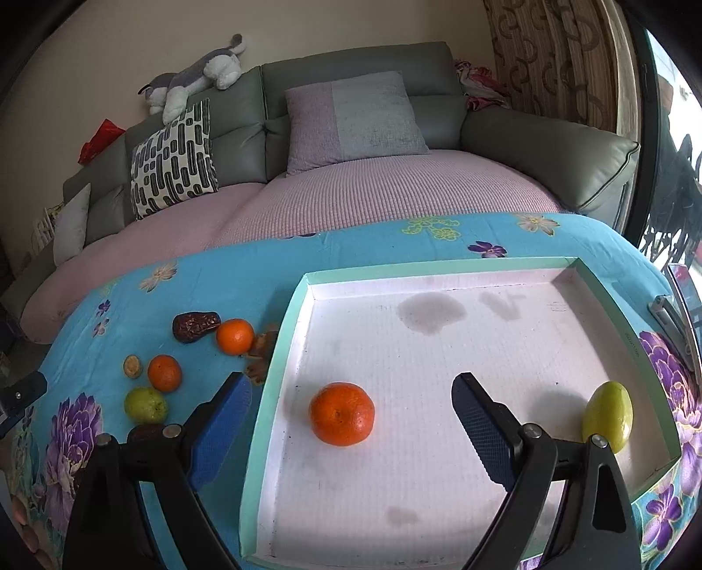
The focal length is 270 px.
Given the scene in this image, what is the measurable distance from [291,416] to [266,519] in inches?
3.02

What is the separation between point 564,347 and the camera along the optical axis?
0.170 metres

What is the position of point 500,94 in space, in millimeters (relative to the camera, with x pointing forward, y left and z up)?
(764, -654, 901)

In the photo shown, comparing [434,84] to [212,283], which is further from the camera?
[434,84]

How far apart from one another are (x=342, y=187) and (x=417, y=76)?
0.698m

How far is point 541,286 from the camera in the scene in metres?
0.227

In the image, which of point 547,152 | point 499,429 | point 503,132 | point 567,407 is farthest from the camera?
point 503,132

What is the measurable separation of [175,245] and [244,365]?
17.42 inches

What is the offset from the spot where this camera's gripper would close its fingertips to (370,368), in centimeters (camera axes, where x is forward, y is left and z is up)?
(6.6, -1.4, -1.3)

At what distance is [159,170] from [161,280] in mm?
637

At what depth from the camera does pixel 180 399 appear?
0.195 m

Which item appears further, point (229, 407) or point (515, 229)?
point (515, 229)

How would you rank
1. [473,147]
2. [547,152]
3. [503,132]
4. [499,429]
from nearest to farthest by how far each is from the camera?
[499,429]
[547,152]
[503,132]
[473,147]

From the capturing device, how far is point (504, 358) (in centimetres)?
17.8

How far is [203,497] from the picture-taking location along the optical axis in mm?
127

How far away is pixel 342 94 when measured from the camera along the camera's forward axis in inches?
25.12

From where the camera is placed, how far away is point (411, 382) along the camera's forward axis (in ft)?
0.590

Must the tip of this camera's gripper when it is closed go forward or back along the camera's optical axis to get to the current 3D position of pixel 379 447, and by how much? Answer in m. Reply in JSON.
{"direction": "forward", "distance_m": 0.020}

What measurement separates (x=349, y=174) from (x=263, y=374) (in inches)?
19.83

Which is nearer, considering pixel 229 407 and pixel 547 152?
pixel 229 407

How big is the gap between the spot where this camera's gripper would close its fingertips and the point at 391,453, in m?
0.063

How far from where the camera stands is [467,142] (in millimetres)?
729

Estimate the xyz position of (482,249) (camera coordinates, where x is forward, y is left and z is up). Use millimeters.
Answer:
(289, -159, 63)

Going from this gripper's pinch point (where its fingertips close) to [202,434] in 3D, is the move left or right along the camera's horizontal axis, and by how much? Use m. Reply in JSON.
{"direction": "left", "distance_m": 0.046}

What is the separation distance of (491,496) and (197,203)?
901 mm

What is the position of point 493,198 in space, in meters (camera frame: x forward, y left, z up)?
(0.412, -0.261, 0.187)

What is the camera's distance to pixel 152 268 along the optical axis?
39.9 centimetres
